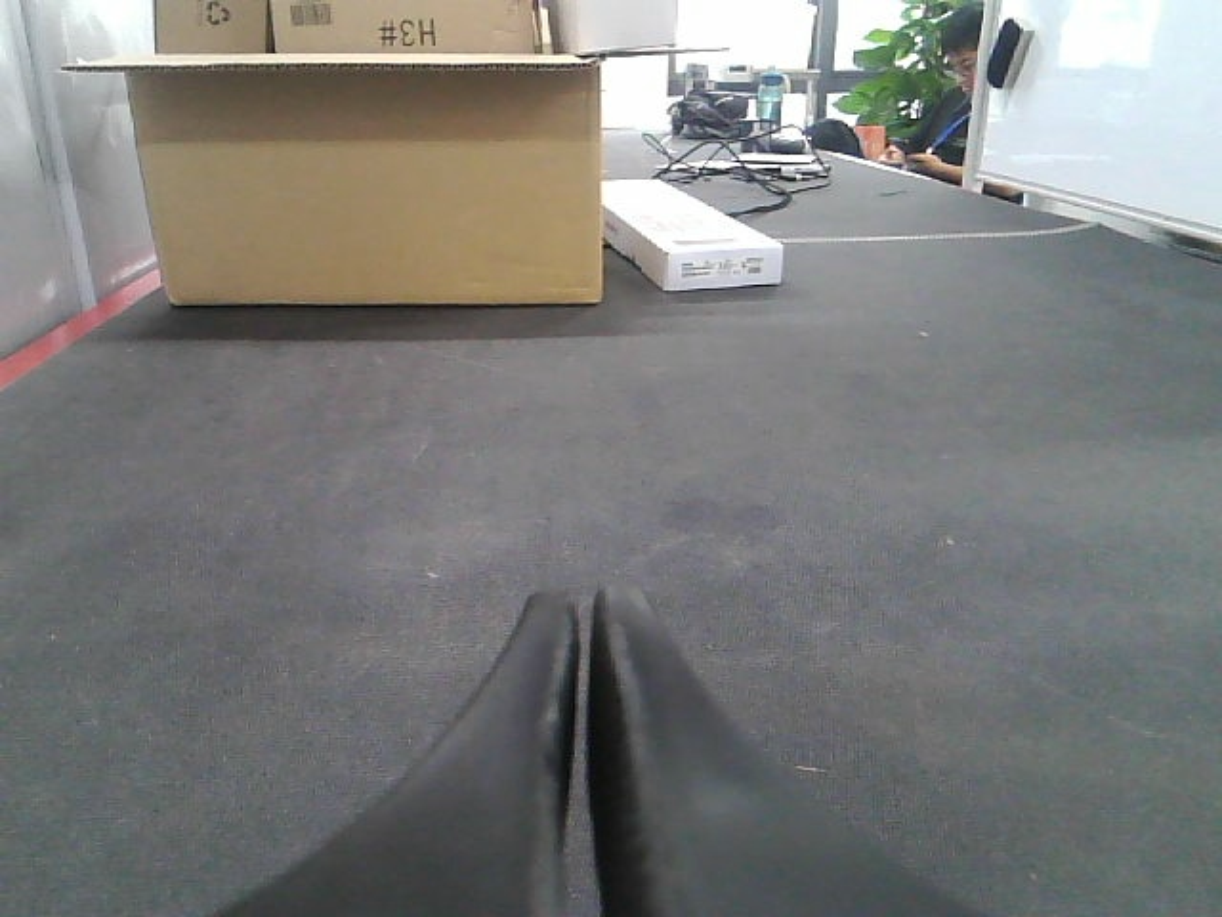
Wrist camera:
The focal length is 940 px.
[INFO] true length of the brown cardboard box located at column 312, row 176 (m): 0.437
